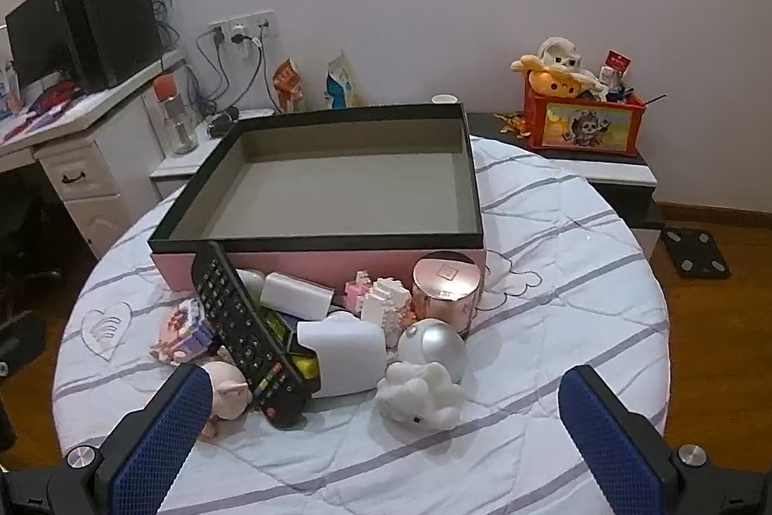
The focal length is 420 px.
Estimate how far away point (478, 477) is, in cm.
21.2
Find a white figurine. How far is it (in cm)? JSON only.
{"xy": [418, 396], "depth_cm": 21.8}
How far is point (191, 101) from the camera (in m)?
1.303
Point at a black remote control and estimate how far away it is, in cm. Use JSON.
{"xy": [280, 393], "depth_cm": 24.9}
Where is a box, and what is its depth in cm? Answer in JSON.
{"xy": [328, 195], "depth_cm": 43.4}
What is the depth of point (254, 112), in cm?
134.4
